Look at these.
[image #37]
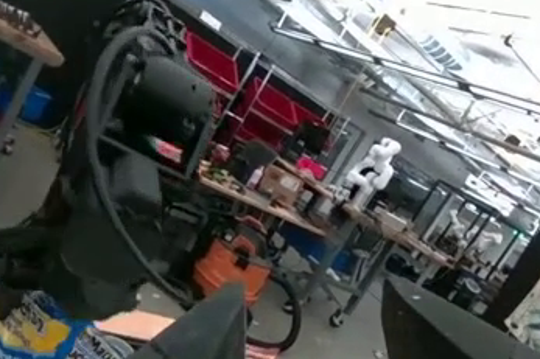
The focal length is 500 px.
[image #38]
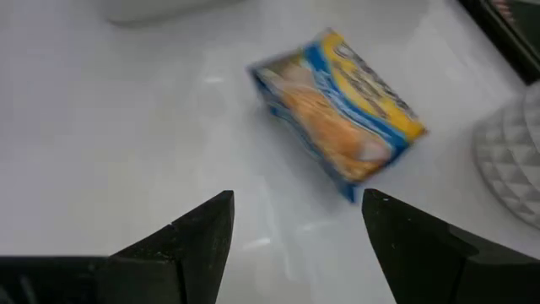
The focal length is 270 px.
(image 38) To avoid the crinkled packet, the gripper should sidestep left.
